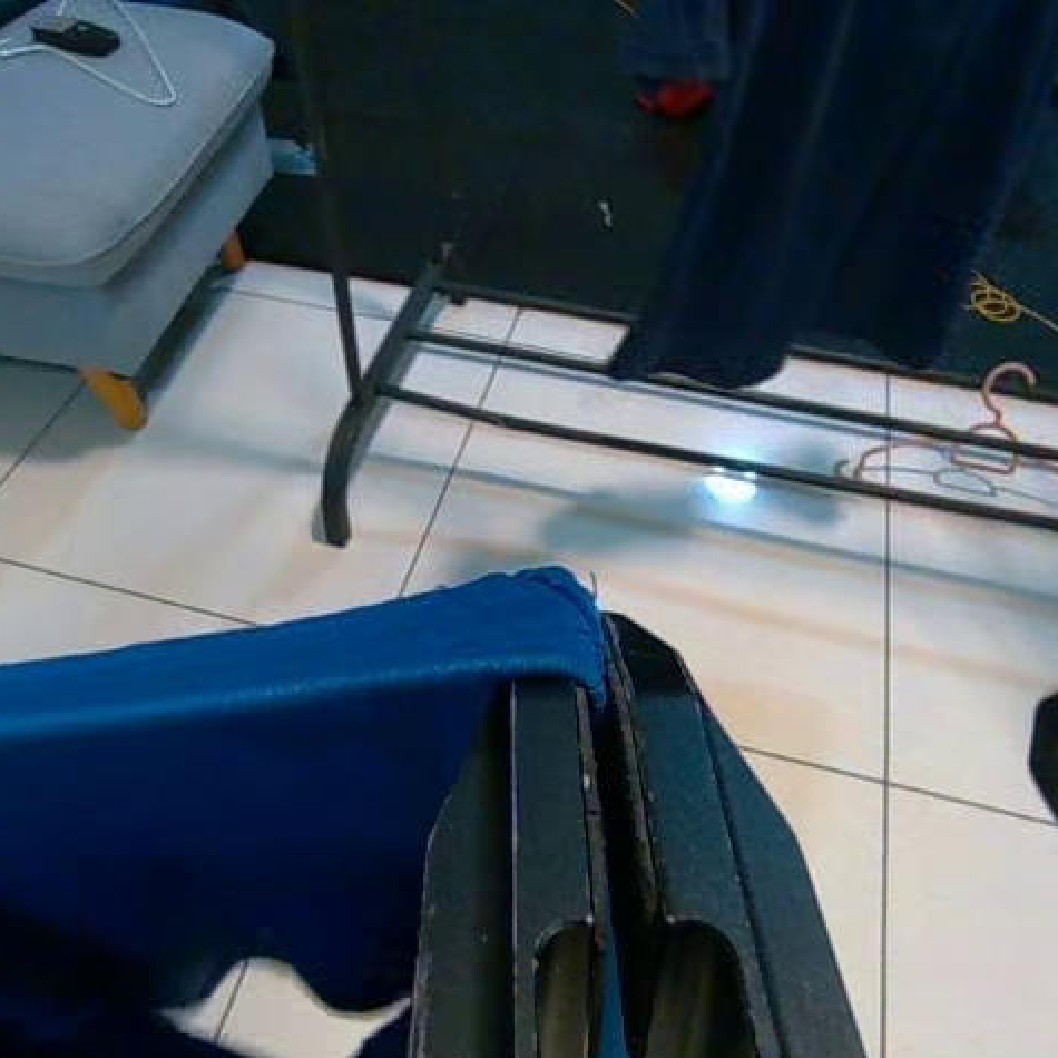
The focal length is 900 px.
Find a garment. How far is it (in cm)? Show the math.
Position in the image: (874, 123)
Opposite edges: (710, 143), (990, 232)
Size in pixels = √((990 − 710)² + (232 − 143)²) = 294 px
Physical size ≈ 21.7 cm
Depth = focal length × physical size / size in pixels = 900 × 21.7 / 294 = 66.4 cm
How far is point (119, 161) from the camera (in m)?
0.990
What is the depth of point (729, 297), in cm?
79.2
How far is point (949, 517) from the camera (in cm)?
115.2
